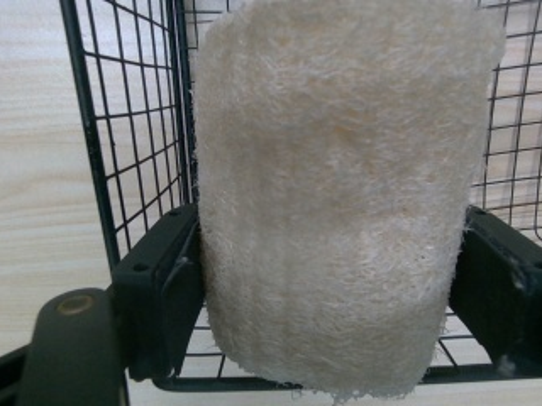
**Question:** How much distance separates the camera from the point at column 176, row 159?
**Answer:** around 16.1 centimeters

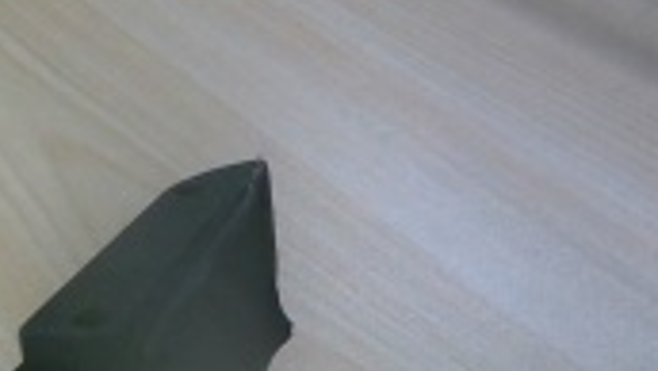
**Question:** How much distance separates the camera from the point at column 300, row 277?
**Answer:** around 19.0 centimeters

